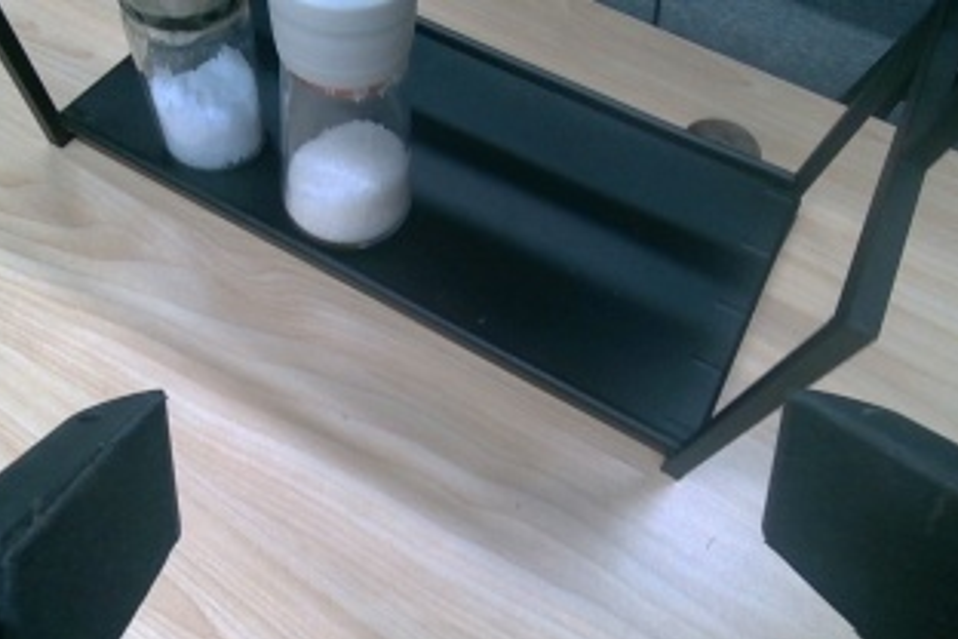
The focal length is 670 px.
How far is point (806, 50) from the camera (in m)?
1.616
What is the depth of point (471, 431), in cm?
35.3
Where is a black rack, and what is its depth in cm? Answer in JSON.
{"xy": [578, 253], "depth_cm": 40.2}
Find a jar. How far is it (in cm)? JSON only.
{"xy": [191, 35], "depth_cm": 32.9}
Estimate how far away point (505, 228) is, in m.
0.408
